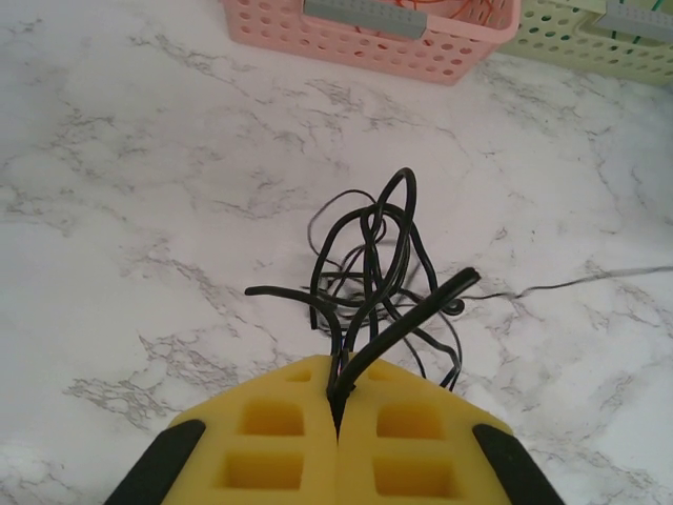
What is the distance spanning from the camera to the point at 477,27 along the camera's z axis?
0.883ft

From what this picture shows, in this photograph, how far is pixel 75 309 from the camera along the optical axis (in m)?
0.279

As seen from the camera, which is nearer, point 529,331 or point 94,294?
point 94,294

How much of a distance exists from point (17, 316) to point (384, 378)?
296 millimetres

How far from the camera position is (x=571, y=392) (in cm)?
33.0

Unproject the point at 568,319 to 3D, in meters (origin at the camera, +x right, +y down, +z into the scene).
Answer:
(0.195, 0.056, 0.340)

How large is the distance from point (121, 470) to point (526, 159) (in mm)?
393

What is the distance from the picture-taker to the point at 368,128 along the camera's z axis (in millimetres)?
337

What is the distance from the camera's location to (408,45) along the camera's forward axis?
300mm

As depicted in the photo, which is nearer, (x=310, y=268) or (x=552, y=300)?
(x=310, y=268)

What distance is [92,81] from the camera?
30.6 cm

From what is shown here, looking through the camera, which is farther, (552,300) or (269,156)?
(552,300)

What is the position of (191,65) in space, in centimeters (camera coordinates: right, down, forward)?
(-11.2, -14.6, 32.0)

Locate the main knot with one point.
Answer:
(379, 263)

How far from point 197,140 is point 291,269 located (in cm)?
12.2

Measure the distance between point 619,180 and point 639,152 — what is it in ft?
0.127

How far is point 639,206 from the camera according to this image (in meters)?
0.369

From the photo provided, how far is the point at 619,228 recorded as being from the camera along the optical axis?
1.187ft
